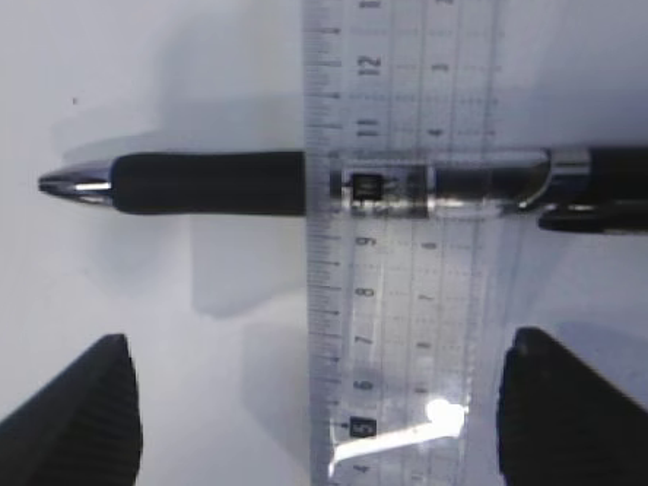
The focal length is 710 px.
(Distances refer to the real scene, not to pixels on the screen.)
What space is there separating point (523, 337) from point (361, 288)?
28mm

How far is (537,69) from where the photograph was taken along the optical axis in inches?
4.53

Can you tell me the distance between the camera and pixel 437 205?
4.64 inches

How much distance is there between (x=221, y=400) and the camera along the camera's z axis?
0.497ft

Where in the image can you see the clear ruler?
[399,98]

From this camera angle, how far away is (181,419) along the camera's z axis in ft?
0.509

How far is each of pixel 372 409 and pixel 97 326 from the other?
5.9 cm

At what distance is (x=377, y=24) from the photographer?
105 mm

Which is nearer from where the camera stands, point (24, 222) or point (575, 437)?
point (575, 437)

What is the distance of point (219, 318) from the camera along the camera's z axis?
0.474ft

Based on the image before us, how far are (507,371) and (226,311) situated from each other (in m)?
0.056

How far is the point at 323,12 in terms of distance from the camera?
0.106 meters

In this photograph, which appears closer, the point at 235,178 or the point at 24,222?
the point at 235,178

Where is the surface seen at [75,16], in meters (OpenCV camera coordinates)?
(-0.045, -0.041, 0.128)

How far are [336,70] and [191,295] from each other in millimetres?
58

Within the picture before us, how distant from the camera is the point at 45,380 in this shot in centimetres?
15.8

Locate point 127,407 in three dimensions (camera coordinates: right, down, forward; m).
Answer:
(-0.031, 0.026, 0.114)

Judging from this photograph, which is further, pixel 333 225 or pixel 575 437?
pixel 333 225
